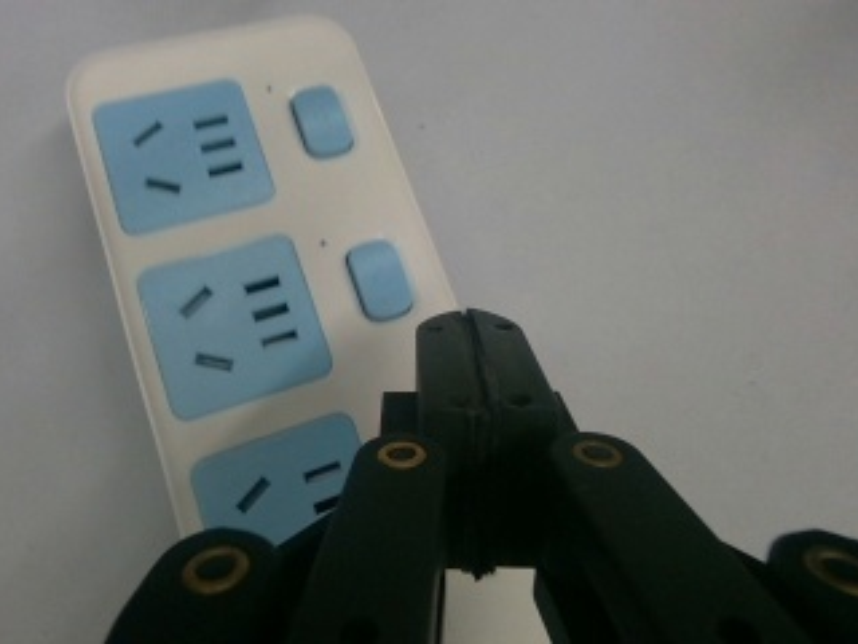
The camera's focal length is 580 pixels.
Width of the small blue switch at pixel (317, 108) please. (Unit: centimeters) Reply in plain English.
Width-wise, the small blue switch at pixel (317, 108) comes in at 1.1 cm.
